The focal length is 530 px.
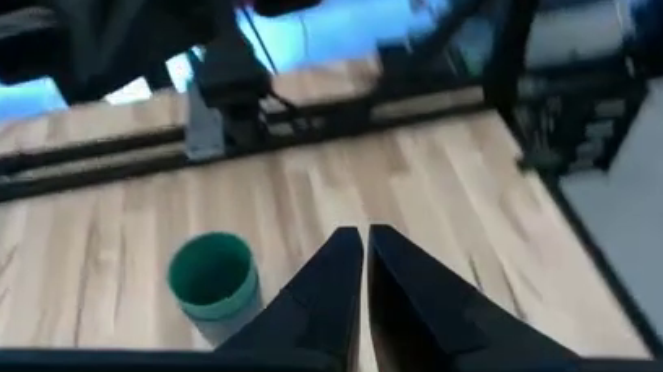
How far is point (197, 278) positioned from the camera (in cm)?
50.0

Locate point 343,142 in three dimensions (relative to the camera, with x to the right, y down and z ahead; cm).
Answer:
(1.6, -6.3, 74.6)

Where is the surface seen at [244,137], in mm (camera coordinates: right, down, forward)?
(-119, -67, 713)

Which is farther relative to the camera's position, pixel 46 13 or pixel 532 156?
pixel 532 156

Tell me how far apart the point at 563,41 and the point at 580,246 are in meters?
0.378

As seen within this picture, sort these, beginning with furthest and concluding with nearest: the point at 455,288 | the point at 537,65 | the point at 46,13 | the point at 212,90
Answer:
the point at 537,65, the point at 212,90, the point at 46,13, the point at 455,288

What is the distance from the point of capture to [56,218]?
0.686m

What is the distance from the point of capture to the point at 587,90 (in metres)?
0.766

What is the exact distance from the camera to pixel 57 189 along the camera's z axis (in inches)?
28.18

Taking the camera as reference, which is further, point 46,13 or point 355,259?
point 46,13

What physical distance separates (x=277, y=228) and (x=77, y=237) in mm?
260

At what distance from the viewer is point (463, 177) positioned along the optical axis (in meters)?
0.691

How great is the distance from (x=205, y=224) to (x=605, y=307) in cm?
46.6

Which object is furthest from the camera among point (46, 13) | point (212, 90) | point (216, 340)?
point (212, 90)

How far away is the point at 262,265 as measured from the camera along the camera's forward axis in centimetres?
62.4

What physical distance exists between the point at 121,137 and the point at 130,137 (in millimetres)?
16

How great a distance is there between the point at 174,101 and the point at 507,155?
499mm

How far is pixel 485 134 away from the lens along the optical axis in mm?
738

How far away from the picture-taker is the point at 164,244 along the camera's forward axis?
652mm

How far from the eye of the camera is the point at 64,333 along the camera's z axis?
0.581m

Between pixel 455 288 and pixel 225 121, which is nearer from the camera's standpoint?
pixel 455 288

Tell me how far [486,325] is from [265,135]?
2.265 feet

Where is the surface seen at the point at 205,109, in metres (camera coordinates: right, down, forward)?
(-0.188, -0.114, 0.771)
